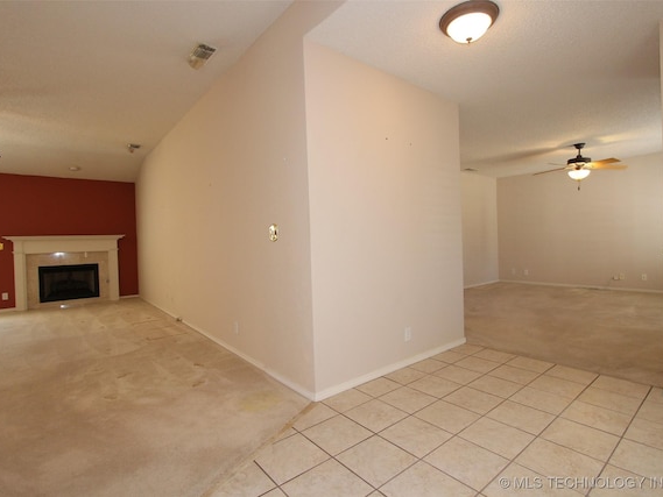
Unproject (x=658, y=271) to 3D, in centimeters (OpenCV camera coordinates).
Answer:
(619, 44, 632)

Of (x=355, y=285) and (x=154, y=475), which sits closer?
(x=154, y=475)

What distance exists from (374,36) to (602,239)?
7.12 m

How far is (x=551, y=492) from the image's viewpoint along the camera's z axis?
61.1 inches

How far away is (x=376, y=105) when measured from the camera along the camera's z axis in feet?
9.67

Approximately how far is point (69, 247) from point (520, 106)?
841cm

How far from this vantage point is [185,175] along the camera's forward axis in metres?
4.69

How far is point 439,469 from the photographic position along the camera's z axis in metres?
1.74

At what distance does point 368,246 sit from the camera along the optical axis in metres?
2.86

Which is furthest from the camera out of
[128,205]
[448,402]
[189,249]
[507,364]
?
[128,205]

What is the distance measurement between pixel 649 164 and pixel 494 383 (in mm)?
6592

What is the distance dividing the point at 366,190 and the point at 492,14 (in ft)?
4.69

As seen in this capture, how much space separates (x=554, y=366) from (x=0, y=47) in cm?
540

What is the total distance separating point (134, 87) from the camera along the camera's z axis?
371 centimetres

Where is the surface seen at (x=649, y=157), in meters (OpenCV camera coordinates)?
(6.08, -1.74, 6.40)

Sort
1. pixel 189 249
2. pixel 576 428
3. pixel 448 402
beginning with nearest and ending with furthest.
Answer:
pixel 576 428 → pixel 448 402 → pixel 189 249

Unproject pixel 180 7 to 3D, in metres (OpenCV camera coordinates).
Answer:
(-1.08, -1.73, 2.48)

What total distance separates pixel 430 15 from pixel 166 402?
3.34m

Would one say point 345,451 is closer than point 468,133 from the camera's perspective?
Yes

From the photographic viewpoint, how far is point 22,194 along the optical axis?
6.80 m

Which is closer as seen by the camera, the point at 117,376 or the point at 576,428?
the point at 576,428

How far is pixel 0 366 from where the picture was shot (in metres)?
3.52

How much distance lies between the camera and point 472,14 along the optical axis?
2.13 m
